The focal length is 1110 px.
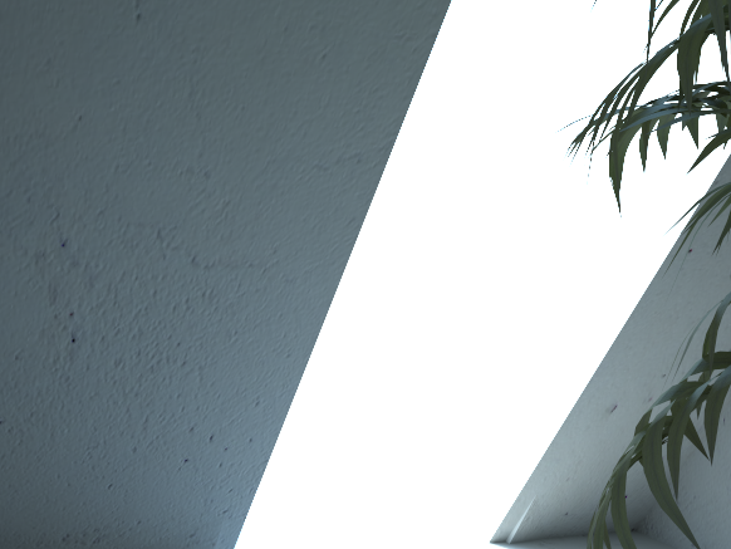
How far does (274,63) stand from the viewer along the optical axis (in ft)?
5.18

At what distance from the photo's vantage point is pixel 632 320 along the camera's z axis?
2283mm

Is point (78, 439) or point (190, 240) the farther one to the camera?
point (78, 439)

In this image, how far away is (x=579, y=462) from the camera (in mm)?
2588

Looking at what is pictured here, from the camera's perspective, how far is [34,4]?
139cm

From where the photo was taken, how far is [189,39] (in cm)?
151

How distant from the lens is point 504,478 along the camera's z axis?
2.65 meters

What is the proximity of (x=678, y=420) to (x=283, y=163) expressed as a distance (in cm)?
109

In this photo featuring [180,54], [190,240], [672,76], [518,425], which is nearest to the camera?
[180,54]

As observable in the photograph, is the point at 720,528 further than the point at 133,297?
Yes

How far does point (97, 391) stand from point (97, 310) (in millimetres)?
194

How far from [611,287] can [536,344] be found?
285 mm

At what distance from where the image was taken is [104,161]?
1.59 metres

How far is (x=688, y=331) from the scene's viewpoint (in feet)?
7.78

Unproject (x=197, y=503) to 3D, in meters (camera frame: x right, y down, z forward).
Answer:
(-0.34, 0.46, 2.22)

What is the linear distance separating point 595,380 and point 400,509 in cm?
69

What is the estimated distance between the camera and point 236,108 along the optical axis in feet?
5.28

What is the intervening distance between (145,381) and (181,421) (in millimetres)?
142

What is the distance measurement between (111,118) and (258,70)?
0.72 feet

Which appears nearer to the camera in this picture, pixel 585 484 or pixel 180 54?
pixel 180 54

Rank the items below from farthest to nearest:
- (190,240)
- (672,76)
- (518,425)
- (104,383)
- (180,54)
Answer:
(518,425)
(672,76)
(104,383)
(190,240)
(180,54)

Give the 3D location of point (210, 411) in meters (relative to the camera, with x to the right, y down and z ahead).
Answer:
(-0.29, 0.25, 2.04)

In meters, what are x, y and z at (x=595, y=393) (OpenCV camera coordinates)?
(0.49, 0.25, 2.42)
